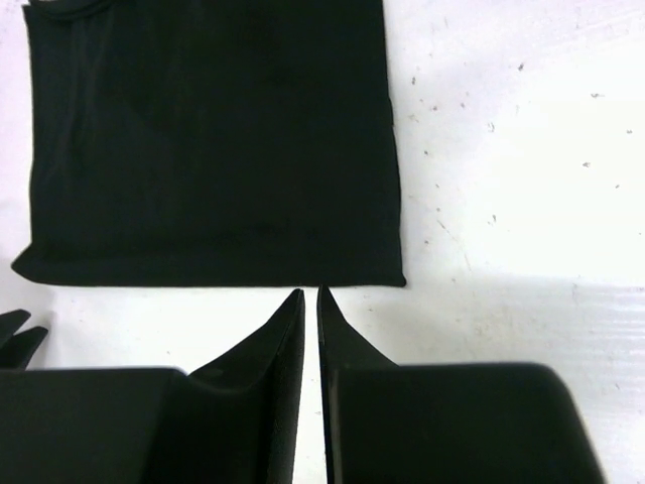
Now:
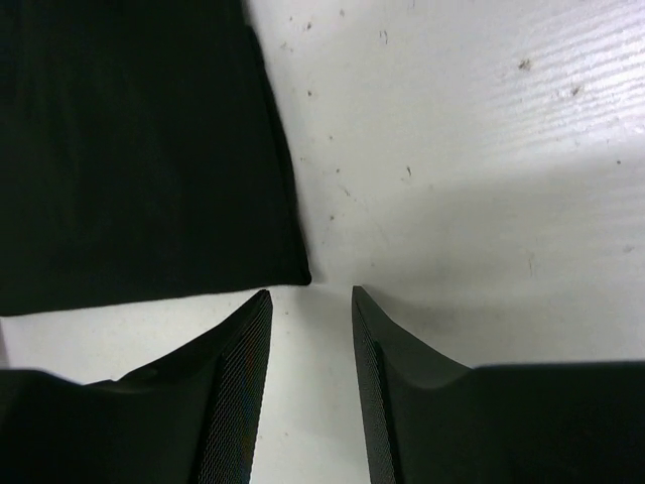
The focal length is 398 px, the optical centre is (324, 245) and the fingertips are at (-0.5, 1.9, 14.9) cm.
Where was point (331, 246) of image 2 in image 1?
[421, 262]
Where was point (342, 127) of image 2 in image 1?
[447, 180]
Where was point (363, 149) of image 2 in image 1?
[461, 198]
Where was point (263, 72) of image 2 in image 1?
[391, 130]
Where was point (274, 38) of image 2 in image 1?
[405, 110]
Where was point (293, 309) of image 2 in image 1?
[378, 306]
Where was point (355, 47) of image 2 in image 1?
[468, 129]
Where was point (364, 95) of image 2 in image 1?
[469, 162]
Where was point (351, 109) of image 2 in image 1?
[457, 169]
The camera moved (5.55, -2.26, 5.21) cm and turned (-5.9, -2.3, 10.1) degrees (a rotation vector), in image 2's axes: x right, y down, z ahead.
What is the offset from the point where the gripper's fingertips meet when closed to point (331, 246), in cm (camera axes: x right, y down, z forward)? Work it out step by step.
In image 1: (421, 262)
Lens distortion: small
Without the rotation = (421, 262) rotated by (5.9, 2.3, -10.1) degrees = (436, 202)
Shift in x = 436 - 331 = 105 px
Pixels from centre = 436 - 324 = 112 px
Depth = (focal length * move right - pixels from centre * move ahead) / shift = (398 * 5.55 - 112 * 5.21) / 105 = (2208.9 - 583.52) / 105 = 1625.38 / 105 = 15.5 cm
Right of the camera = (x - centre x) * depth / focal length = (331 - 324) * 15.5 / 398 = 0.3 cm
Down from the camera = (y - centre y) * depth / focal length = (246 - 245) * 15.5 / 398 = 0.0 cm
Offset = (right, down, depth) - fingertips = (0.3, 0.0, 15.5) - (-0.5, 1.9, 14.9) = (0.8, -1.9, 0.6) cm
Would the fingertips close on that exact spot? no
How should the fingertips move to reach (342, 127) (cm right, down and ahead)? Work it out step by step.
In image 1: (447, 180)
Lens distortion: small
Without the rotation = (447, 180) rotated by (5.9, 2.3, -10.1) degrees = (450, 113)
Shift in x = 450 - 342 = 108 px
Pixels from centre = 450 - 324 = 126 px
Depth = (focal length * move right - pixels from centre * move ahead) / shift = (398 * 5.55 - 126 * 5.21) / 108 = (2208.9 - 656.46) / 108 = 1552.44 / 108 = 14.4 cm
Right of the camera = (x - centre x) * depth / focal length = (342 - 324) * 14.4 / 398 = 0.7 cm
Down from the camera = (y - centre y) * depth / focal length = (127 - 245) * 14.4 / 398 = -4.3 cm
Offset = (right, down, depth) - fingertips = (0.7, -4.3, 14.4) - (-0.5, 1.9, 14.9) = (1.2, -6.2, -0.5) cm
Would the fingertips close on that exact spot? no
